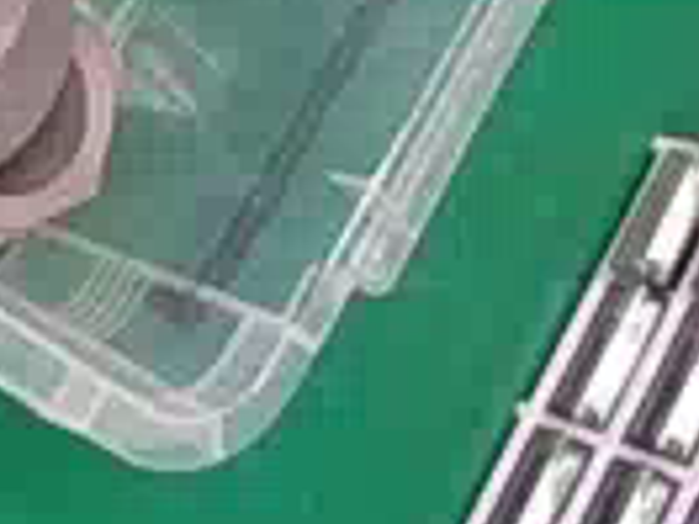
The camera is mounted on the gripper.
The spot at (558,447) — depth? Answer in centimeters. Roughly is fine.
roughly 61 centimeters
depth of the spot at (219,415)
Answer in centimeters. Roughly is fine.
roughly 30 centimeters
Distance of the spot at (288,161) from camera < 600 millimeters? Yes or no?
yes
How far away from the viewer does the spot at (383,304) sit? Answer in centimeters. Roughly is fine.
roughly 55 centimeters
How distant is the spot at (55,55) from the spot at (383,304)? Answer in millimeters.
roughly 286 millimeters
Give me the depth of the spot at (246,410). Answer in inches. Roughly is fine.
roughly 12 inches
